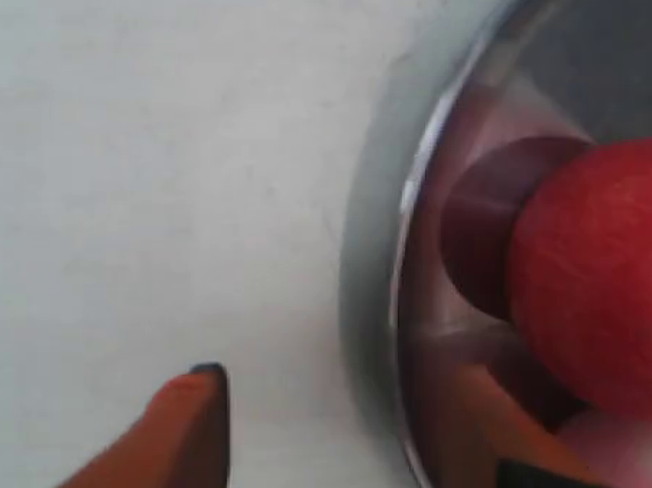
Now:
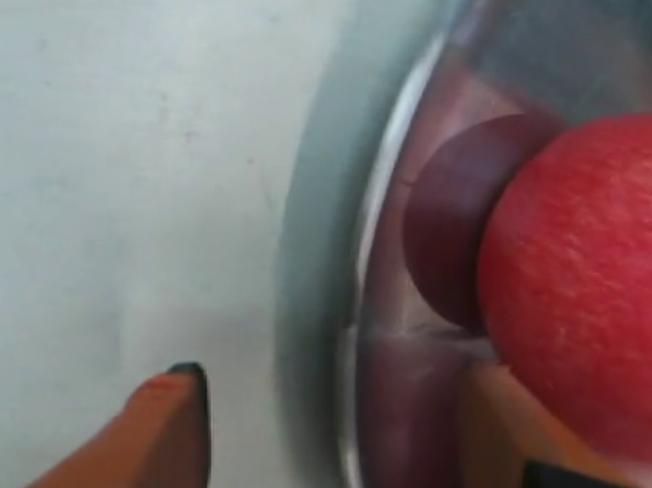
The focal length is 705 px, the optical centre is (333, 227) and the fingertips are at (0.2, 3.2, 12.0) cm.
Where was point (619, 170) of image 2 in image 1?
[594, 191]
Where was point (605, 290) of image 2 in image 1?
[581, 285]
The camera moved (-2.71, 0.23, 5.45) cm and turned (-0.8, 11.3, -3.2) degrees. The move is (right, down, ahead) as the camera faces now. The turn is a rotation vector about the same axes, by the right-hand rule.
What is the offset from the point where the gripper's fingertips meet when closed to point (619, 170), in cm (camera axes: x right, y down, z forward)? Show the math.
In image 1: (594, 191)
Lens distortion: small
Corrected for the turn = (594, 191) rotated by (0.8, -11.3, 3.2) degrees = (447, 193)
Disparity in x = 447 − 619 = -172 px
Pixels from centre = 447 − 333 = 114 px
Depth = (focal length × move right − pixels from centre × move ahead) / disparity = (705 × (-2.71) − 114 × 5.45) / (-172) = (-1910.55 − 621.3) / (-172) = -2531.85 / (-172) = 14.7 cm
Right of the camera = (x − centre x) × depth / focal length = (619 − 333) × 14.7 / 705 = 6.0 cm
Down from the camera = (y − centre y) × depth / focal length = (170 − 227) × 14.7 / 705 = -1.2 cm
Offset = (right, down, depth) − fingertips = (6.0, -1.2, 14.7) − (0.2, 3.2, 12.0) = (5.8, -4.4, 2.7) cm
Between the fingers? no
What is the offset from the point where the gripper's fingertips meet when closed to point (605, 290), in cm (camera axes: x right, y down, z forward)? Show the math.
In image 1: (581, 285)
Lens distortion: small
Corrected for the turn = (581, 285) rotated by (0.8, -11.3, 3.2) degrees = (430, 282)
Disparity in x = 430 − 605 = -175 px
Pixels from centre = 430 − 333 = 97 px
Depth = (focal length × move right − pixels from centre × move ahead) / disparity = (705 × (-2.71) − 97 × 5.45) / (-175) = (-1910.55 − 528.65) / (-175) = -2439.2 / (-175) = 13.9 cm
Right of the camera = (x − centre x) × depth / focal length = (605 − 333) × 13.9 / 705 = 5.4 cm
Down from the camera = (y − centre y) × depth / focal length = (290 − 227) × 13.9 / 705 = 1.2 cm
Offset = (right, down, depth) − fingertips = (5.4, 1.2, 13.9) − (0.2, 3.2, 12.0) = (5.2, -2.0, 1.9) cm
Between the fingers? no
